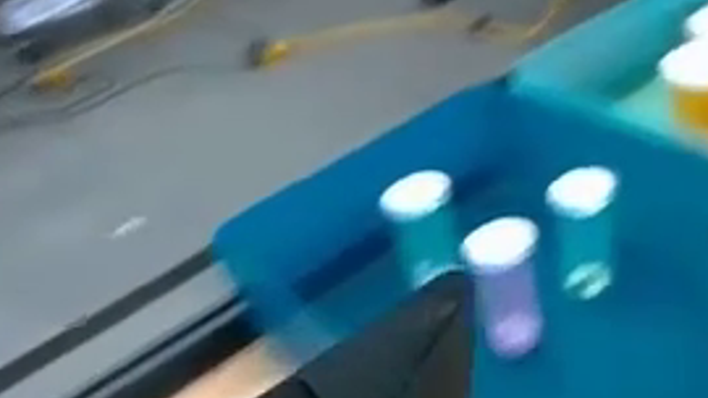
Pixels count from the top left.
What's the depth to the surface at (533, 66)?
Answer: About 0.50 m from the camera.
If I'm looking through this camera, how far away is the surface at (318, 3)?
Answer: Roughly 3.34 m.
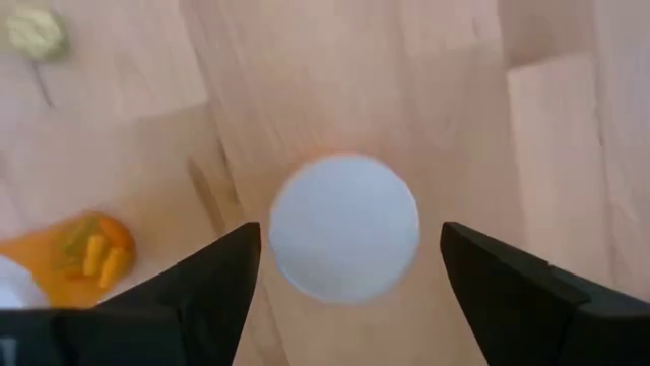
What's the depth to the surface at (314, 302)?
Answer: About 0.17 m from the camera.
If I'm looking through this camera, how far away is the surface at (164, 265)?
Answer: Roughly 0.16 m.
